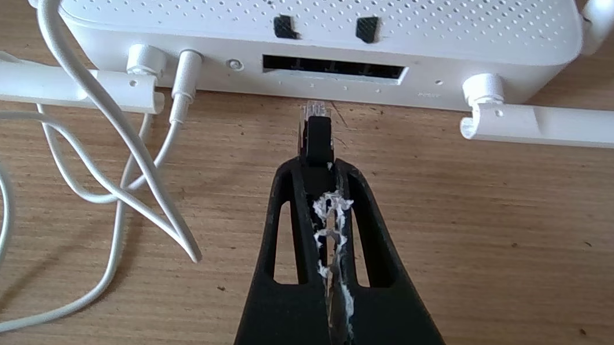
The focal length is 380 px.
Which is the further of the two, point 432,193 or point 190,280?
point 432,193

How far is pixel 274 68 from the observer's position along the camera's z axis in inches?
5.89

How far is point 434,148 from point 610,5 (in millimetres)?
84

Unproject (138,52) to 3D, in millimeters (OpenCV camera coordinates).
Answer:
(-61, -43, 134)

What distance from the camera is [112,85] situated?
128 mm

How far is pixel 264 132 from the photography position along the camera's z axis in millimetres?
157

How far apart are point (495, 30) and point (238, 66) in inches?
3.76

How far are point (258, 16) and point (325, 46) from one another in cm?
2.6

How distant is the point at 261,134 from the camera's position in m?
0.157

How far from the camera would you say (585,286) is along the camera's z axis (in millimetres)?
145

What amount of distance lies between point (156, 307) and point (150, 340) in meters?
0.011

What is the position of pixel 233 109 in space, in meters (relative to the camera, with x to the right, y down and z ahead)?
(-0.032, -0.027, 0.160)

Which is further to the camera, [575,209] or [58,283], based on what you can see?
[575,209]

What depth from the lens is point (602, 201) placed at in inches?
6.21

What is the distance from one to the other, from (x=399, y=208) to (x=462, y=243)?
0.088 feet

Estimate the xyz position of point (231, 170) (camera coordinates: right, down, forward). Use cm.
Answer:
(-3.1, -0.1, 15.0)

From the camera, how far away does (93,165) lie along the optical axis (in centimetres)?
13.0

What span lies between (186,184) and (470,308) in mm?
116

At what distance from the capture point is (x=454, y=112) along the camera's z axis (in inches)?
6.68

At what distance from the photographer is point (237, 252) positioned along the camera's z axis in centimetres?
13.8
